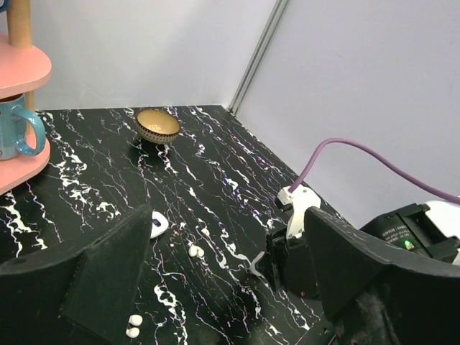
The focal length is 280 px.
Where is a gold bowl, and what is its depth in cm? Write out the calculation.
Location: (159, 127)
Endpoints: (136, 118), (177, 134)
Size in pixels = √((177 − 136)² + (134 − 118)²) = 44 px
Physical size ≈ 10.4 cm
Depth = focal length × physical size ÷ size in pixels = 280 × 10.4 ÷ 44 = 66.2 cm
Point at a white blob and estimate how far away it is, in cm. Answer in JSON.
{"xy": [138, 319], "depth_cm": 38.9}
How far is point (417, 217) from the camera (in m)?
0.31
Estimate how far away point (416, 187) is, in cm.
72.9
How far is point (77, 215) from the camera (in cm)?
48.0
